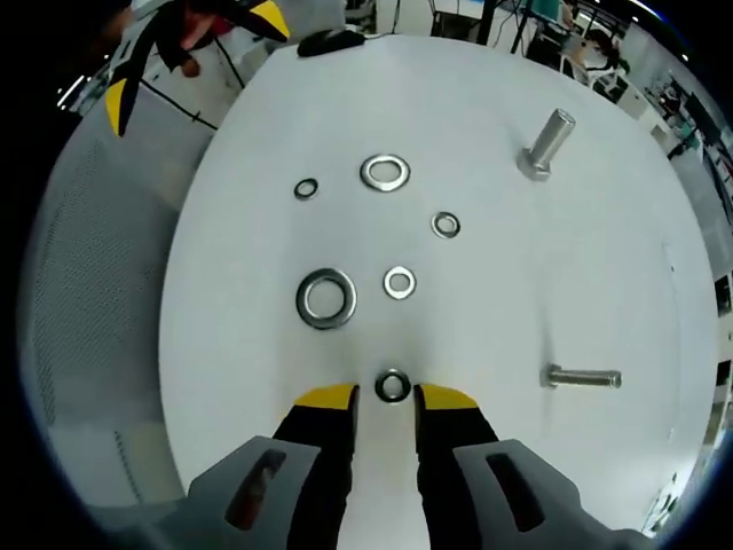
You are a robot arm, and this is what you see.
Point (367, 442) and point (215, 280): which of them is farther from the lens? point (215, 280)
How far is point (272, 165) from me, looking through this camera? ~16.6 cm
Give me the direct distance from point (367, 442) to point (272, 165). ~20.3 cm
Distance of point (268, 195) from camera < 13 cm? nope
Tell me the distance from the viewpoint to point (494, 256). ~14.0 cm
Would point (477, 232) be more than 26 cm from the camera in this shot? nope
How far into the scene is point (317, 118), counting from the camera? ~18.2 cm
